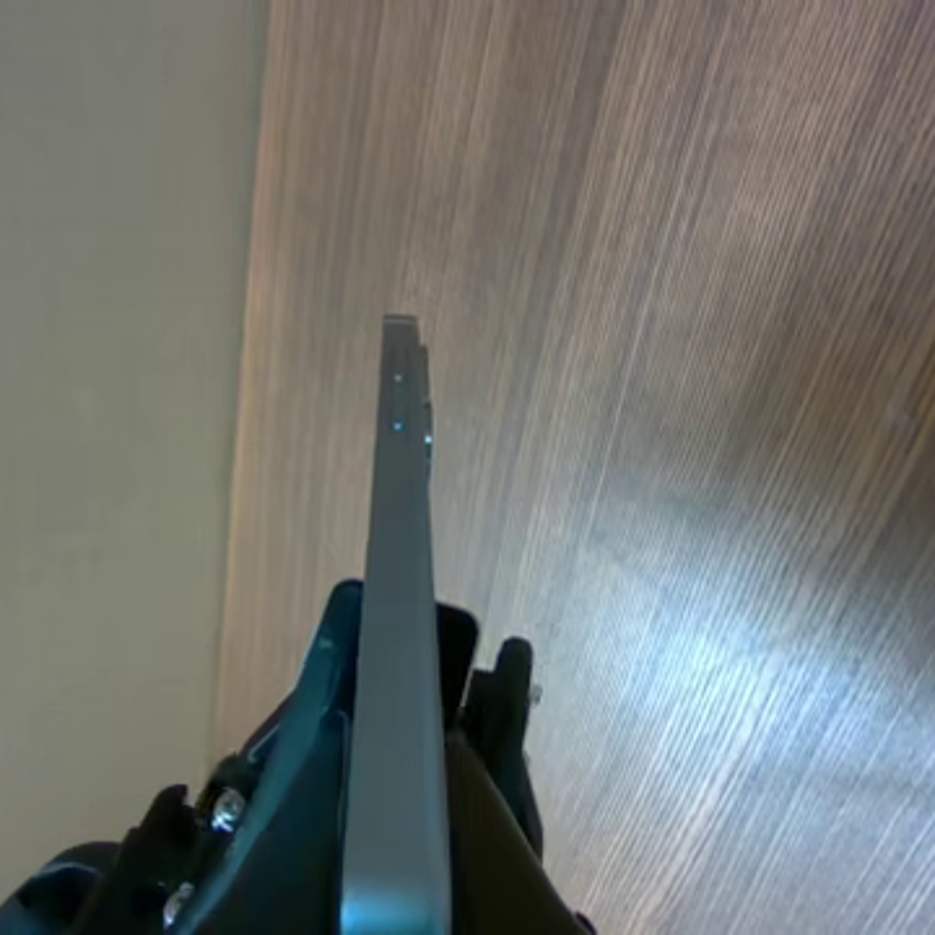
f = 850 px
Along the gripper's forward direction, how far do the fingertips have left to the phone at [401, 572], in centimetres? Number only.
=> 1.3
